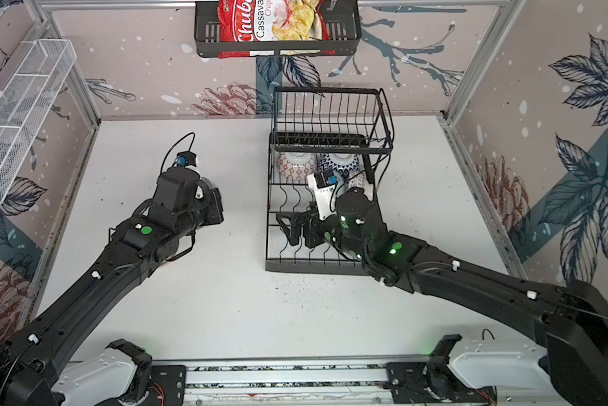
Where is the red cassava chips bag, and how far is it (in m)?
(248, 11), 0.883 m
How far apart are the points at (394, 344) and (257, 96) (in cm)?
78.2
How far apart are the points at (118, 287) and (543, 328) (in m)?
0.52
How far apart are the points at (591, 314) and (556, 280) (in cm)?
54.9
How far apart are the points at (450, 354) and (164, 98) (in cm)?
100.2
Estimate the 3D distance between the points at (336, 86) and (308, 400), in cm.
84.5
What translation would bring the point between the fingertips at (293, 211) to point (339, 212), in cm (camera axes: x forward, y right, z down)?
-19.6, 5.5, -3.0
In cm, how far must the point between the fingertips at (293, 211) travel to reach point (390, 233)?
22.4
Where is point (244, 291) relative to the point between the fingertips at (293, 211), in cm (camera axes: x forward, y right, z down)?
5.3, -10.8, 19.5
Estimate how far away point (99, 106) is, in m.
1.24
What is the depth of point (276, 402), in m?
0.73
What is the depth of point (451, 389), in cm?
65.2
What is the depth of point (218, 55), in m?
0.92
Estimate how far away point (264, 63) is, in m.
1.13
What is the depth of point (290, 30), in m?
0.90
